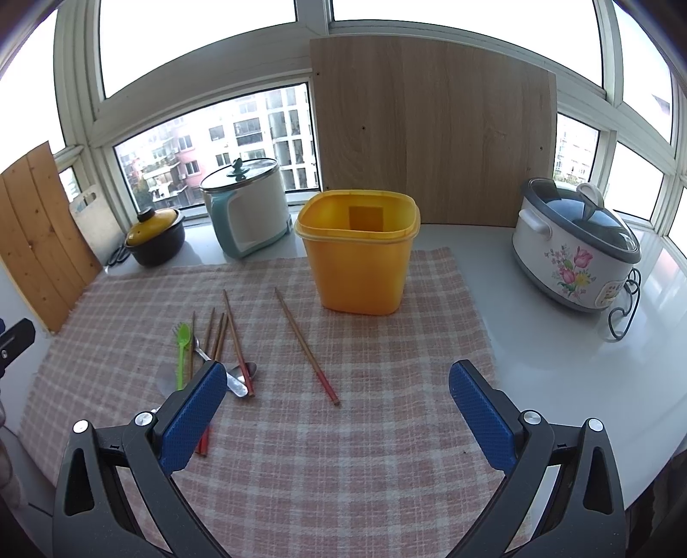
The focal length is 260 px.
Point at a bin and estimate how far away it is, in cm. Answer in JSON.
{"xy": [359, 253], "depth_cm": 28.5}
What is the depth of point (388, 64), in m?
0.360
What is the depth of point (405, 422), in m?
0.252
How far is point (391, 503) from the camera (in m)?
0.187
